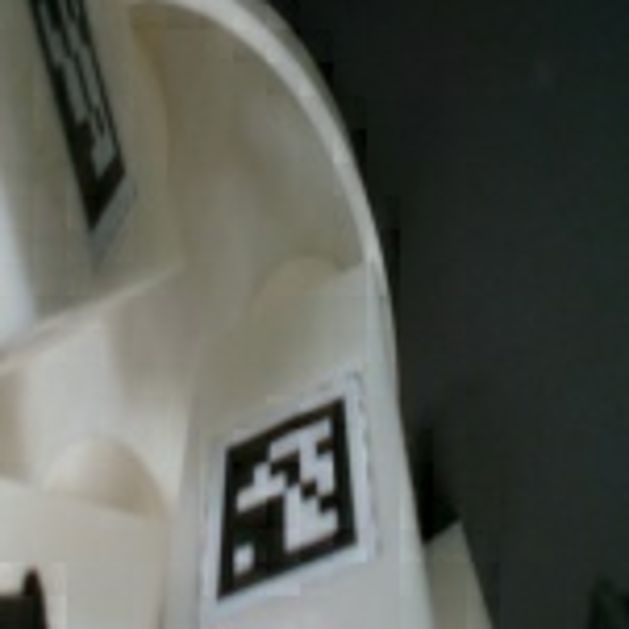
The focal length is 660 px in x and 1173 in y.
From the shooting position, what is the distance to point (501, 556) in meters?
0.178

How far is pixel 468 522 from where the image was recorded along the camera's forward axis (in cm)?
17.6

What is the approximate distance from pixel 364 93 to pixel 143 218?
0.063 metres

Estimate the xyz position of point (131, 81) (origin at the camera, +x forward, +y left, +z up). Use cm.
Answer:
(11.6, 3.3, 2.4)

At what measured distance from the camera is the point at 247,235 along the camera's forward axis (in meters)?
0.151

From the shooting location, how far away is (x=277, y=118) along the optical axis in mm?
142

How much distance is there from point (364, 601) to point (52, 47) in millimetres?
57

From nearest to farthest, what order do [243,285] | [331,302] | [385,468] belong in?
1. [385,468]
2. [331,302]
3. [243,285]

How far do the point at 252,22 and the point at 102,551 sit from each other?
0.067 metres

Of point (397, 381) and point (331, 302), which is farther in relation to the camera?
point (397, 381)

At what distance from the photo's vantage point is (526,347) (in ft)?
0.550

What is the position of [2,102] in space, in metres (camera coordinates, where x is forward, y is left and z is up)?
(0.069, 0.034, 0.013)

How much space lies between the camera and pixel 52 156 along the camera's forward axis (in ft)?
0.258

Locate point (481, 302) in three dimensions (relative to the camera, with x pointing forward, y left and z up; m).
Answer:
(0.165, -0.041, 0.002)

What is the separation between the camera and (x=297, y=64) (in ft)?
0.404

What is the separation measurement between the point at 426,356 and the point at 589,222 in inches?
1.66

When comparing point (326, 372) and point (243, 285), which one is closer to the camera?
point (326, 372)

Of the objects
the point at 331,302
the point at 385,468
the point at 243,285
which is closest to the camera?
the point at 385,468

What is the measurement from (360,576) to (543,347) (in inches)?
3.85

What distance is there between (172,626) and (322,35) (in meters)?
0.087

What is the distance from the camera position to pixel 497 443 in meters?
0.172

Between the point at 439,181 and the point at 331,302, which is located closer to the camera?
the point at 331,302

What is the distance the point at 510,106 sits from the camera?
156mm
